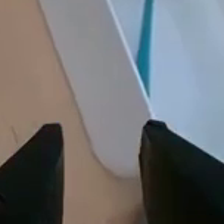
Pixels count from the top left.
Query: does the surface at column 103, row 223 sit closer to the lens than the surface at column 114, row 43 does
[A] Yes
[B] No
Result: [B] No
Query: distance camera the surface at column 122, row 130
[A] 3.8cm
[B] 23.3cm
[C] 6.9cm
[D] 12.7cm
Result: [B] 23.3cm
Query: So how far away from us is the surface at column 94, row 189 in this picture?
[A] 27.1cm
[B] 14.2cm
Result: [A] 27.1cm
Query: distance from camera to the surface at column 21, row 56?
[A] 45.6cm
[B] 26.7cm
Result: [B] 26.7cm
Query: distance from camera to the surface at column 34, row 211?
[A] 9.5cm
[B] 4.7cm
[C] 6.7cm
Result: [C] 6.7cm
